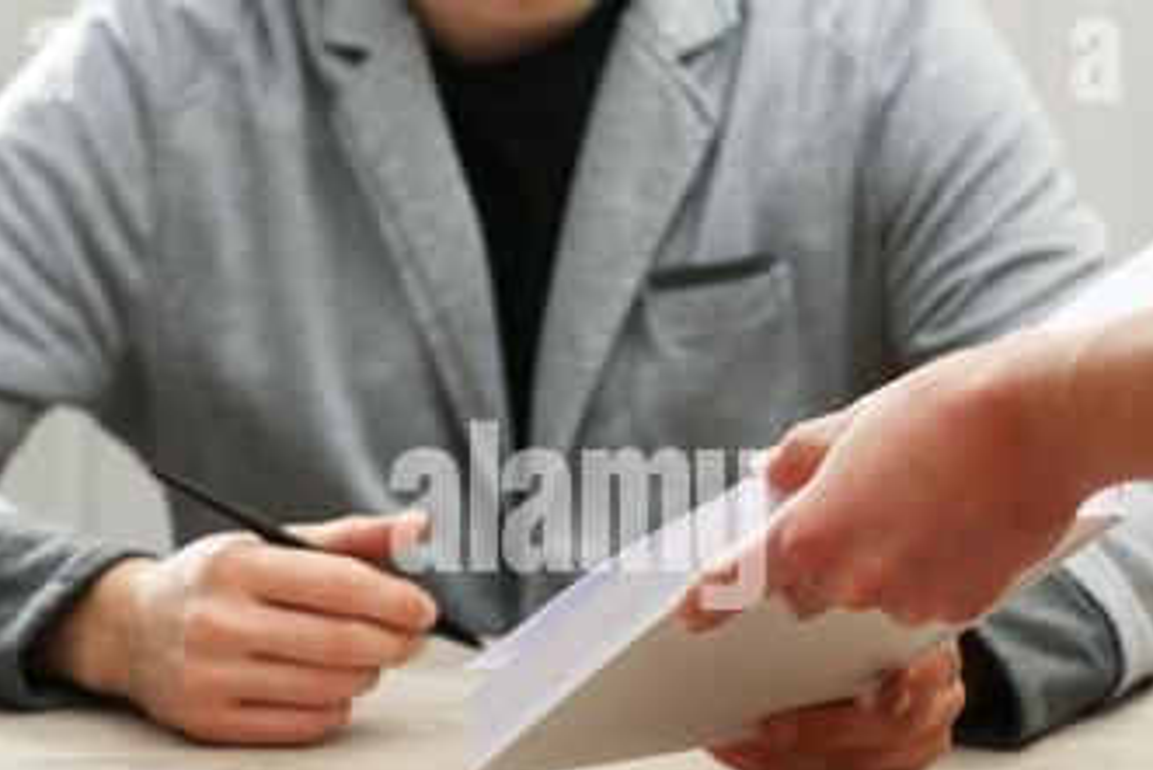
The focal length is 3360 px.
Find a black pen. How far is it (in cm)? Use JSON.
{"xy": [287, 541], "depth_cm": 122.3}
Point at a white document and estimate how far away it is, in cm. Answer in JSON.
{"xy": [754, 660], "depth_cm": 98.9}
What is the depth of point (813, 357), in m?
1.60
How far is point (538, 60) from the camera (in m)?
1.61
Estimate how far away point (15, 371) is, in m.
1.52
